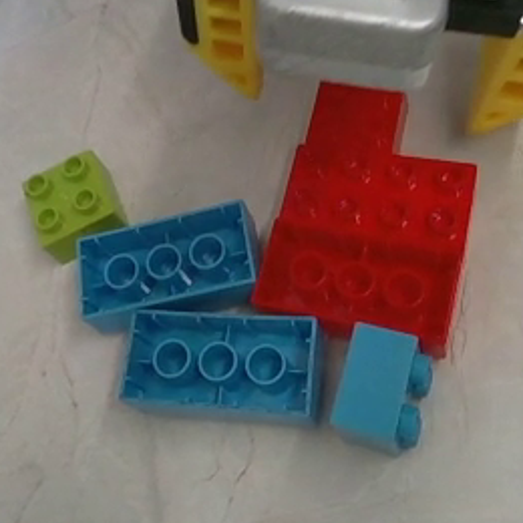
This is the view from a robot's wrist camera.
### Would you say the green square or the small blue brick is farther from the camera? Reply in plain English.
The green square is the more distant one.

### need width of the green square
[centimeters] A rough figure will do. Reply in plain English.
3 centimeters

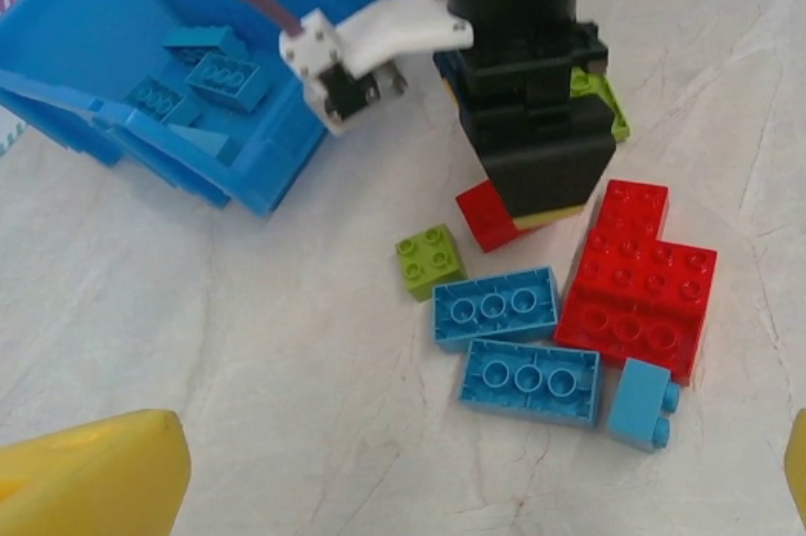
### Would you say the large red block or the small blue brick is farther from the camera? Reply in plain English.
The large red block is the more distant one.

